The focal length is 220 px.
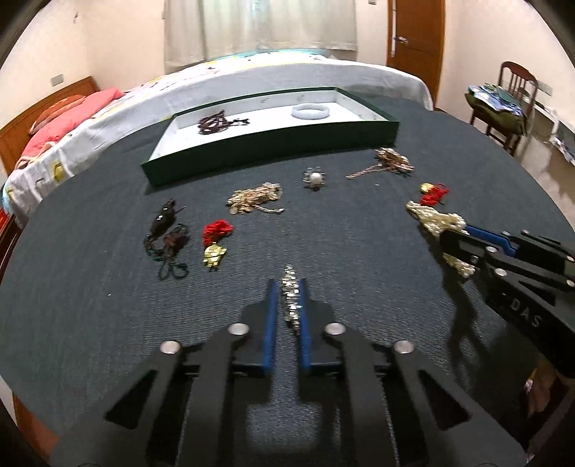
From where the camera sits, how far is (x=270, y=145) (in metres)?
0.231

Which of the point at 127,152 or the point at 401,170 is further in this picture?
the point at 127,152

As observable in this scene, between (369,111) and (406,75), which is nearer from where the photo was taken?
(369,111)

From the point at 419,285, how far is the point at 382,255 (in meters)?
0.035

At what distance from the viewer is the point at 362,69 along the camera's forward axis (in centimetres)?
49.2

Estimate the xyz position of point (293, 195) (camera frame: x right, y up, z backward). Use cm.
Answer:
(0.5, 3.3, -19.8)

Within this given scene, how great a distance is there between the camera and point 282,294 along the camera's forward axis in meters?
0.135

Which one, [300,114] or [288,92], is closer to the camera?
[300,114]

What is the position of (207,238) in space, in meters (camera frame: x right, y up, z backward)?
(-0.061, -0.005, -0.160)

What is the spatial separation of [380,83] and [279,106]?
390mm

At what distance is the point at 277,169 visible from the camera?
0.228 meters

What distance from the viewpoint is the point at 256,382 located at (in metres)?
0.099

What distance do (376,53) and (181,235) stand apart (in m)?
2.372

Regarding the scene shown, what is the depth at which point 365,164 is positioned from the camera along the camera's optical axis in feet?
0.755

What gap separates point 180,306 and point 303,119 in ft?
1.043

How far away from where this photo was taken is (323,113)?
323mm

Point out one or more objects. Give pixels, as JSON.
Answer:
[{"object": "crystal bracelet", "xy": [291, 302]}]

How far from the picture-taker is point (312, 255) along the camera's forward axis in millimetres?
153
